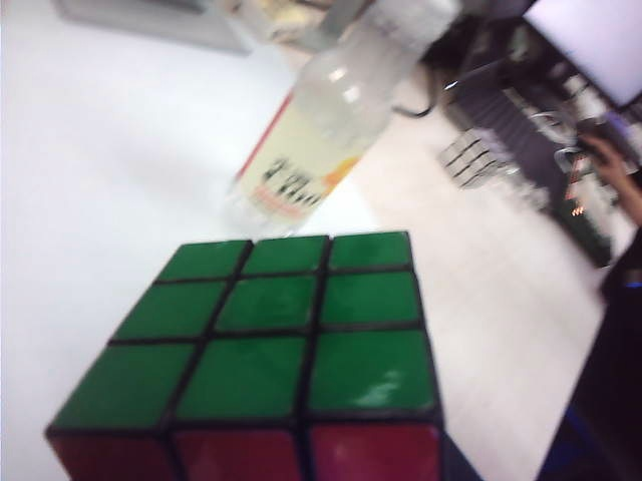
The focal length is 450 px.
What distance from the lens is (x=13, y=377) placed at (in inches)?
8.09

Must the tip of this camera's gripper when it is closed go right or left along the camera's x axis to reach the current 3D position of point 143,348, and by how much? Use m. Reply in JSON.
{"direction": "left", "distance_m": 0.023}

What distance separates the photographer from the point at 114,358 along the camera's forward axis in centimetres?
7.7

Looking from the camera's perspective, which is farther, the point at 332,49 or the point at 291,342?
the point at 332,49

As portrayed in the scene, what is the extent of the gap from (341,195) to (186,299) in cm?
35.6

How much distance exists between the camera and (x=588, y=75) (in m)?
1.16

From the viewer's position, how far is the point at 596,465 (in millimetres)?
701

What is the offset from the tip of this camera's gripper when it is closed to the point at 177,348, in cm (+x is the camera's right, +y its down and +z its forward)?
(-1.7, -2.0, -1.8)

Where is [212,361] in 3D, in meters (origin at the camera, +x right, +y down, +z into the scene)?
(-0.019, 0.019, 0.073)

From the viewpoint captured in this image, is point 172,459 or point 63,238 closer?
point 172,459

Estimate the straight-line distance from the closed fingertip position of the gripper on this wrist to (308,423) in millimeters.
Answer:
39

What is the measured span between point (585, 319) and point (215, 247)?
2.066ft

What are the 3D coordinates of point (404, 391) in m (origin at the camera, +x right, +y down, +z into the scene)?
(0.010, 0.020, 0.062)

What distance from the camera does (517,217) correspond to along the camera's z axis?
0.67 m

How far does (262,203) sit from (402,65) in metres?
0.13

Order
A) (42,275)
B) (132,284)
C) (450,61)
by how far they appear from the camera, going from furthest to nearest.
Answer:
(450,61) > (132,284) > (42,275)

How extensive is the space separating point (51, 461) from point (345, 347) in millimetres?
191

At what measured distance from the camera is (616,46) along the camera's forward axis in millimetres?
1097

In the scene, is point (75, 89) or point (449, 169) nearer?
point (75, 89)

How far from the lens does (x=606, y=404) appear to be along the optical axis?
2.373 feet

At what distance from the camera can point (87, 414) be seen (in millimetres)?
67

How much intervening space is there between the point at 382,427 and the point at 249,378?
0.02 meters

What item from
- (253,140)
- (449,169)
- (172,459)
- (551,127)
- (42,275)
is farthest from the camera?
(551,127)

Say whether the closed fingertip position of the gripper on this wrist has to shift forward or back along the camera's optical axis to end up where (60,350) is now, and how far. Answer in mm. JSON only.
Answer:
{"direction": "forward", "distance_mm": 128}

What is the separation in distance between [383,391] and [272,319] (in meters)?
0.03

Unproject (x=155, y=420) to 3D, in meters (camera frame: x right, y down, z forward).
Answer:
(-0.024, 0.025, 0.063)

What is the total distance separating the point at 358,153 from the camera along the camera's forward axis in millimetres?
289
